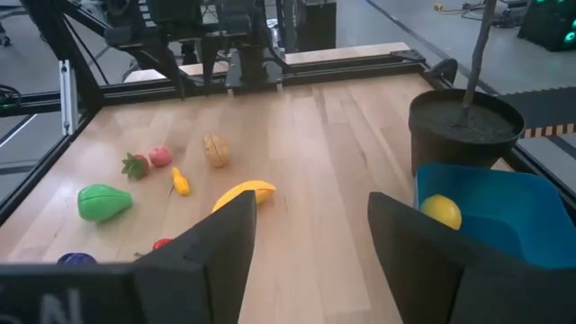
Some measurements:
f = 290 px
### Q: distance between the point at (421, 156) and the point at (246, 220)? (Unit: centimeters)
That's roughly 32.5 centimeters.

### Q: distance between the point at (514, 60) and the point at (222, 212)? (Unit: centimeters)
That's roughly 332.1 centimeters.

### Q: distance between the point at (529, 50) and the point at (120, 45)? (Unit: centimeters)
That's roughly 347.3 centimeters.

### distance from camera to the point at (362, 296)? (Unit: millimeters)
Roughly 290 millimeters from the viewpoint.

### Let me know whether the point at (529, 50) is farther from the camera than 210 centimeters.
Yep.

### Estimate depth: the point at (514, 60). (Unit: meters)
Somewhere near 2.554 meters.

